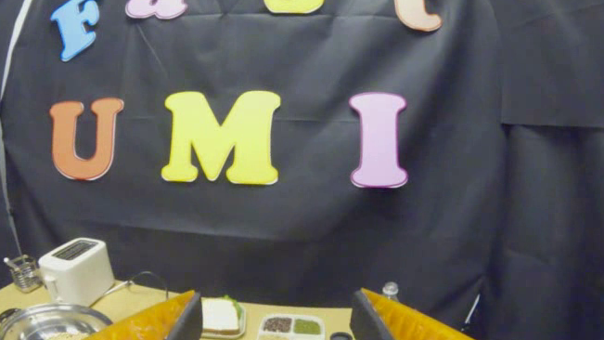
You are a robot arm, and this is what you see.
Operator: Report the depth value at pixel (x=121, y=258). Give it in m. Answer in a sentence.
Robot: Relative to the camera, pixel (x=121, y=258) sits at a depth of 0.844 m.
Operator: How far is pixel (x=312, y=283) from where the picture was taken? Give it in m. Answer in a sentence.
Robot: Pixel (x=312, y=283) lies at roughly 0.887 m from the camera.
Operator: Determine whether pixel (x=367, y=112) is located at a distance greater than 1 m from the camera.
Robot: nope
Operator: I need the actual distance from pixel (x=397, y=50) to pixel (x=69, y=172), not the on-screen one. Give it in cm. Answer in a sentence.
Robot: A straight line from pixel (x=397, y=50) to pixel (x=69, y=172) would be 119.5 cm long.
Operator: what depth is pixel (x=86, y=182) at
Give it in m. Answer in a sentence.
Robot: Seen from the camera, pixel (x=86, y=182) lies at a depth of 0.818 m.
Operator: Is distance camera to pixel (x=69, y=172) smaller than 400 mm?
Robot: nope
